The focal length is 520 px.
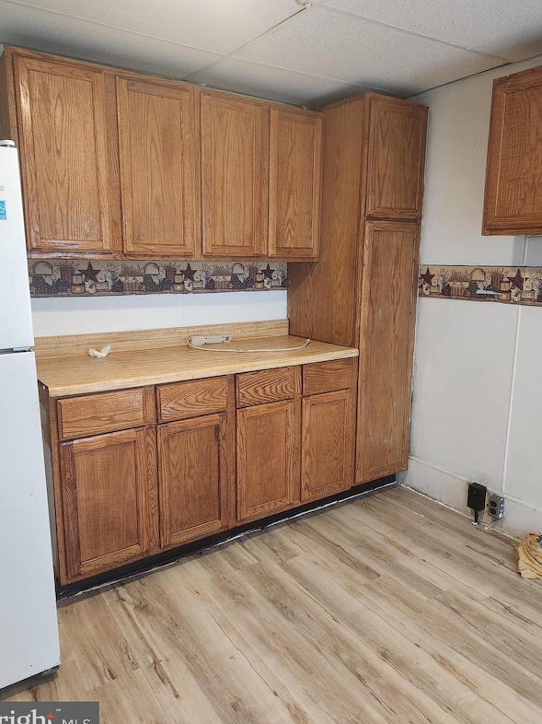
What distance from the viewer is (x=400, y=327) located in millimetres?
2996

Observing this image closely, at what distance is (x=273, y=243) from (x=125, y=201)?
83cm

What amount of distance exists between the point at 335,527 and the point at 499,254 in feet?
5.36

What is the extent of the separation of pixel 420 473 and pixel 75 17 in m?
2.85

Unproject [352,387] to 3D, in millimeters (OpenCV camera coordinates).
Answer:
(456, 140, 2903)

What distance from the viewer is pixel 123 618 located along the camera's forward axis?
2.07 meters

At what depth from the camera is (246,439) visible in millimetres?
2559

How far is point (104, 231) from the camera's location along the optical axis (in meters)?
2.28

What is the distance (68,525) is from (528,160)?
240cm

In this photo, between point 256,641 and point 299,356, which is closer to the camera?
point 256,641

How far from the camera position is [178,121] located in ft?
7.81

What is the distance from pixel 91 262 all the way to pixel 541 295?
216cm

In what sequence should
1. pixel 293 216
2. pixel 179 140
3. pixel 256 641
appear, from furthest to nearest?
pixel 293 216
pixel 179 140
pixel 256 641

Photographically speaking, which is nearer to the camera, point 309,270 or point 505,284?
point 505,284

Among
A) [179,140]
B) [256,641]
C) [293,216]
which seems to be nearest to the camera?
[256,641]

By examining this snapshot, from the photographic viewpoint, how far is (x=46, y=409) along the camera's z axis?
2.03m

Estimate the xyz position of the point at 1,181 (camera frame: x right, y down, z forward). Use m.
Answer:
(-0.77, -0.51, 1.46)

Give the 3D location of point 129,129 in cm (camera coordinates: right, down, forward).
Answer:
(-63, -103, 226)

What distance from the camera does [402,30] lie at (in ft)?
6.73

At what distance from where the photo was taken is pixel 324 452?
2.86 meters

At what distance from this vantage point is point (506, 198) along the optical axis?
224cm

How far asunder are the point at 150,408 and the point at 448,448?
5.69 ft
